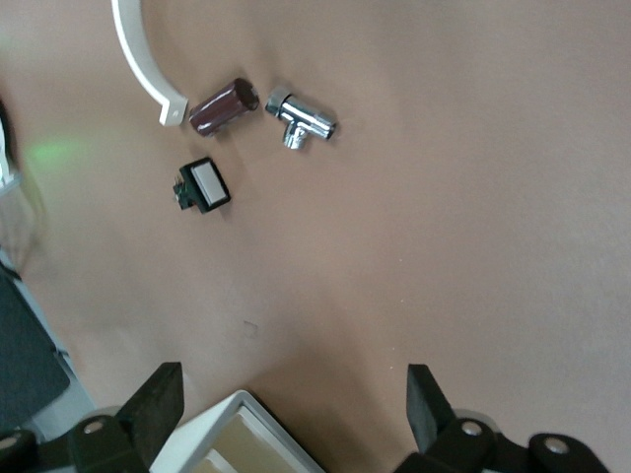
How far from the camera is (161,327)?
55.3cm

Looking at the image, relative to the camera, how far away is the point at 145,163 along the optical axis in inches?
16.91

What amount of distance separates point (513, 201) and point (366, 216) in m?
0.117

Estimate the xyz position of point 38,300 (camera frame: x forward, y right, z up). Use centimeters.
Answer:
(69.0, -51.0, -10.8)

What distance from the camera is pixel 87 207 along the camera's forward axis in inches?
20.17

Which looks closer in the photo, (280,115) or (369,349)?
(280,115)

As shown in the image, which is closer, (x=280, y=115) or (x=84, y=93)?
(x=280, y=115)

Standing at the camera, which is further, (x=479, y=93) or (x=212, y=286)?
(x=212, y=286)

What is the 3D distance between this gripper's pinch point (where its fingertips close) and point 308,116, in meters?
0.213

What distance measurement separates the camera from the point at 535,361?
32.2 cm

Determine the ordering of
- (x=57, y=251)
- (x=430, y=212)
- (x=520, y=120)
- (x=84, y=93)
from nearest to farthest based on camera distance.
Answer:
(x=520, y=120) → (x=430, y=212) → (x=84, y=93) → (x=57, y=251)

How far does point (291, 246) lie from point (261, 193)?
6.1 centimetres

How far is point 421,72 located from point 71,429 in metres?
0.279

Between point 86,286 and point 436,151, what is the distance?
568 mm

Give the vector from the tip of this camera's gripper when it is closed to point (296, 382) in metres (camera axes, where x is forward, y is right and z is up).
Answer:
(0.308, -0.017, -0.114)

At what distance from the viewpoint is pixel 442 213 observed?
307 mm

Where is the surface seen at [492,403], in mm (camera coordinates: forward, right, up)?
(359, 165, -154)

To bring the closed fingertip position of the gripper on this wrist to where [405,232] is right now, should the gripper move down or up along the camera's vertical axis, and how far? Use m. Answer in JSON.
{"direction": "up", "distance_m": 0.070}

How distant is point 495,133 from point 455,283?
12.7 centimetres

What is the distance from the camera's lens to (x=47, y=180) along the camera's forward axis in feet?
1.731

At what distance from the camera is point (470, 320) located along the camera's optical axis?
334 mm

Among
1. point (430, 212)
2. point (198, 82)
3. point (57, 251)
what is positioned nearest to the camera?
point (430, 212)

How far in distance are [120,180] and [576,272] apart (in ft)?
1.564

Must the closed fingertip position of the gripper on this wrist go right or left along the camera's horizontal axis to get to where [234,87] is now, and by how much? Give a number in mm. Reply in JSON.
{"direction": "left", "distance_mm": 60}

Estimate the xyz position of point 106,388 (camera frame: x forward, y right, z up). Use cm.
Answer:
(72.0, -40.2, -28.1)

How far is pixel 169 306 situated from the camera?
0.524 meters

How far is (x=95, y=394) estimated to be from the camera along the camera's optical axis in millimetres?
753
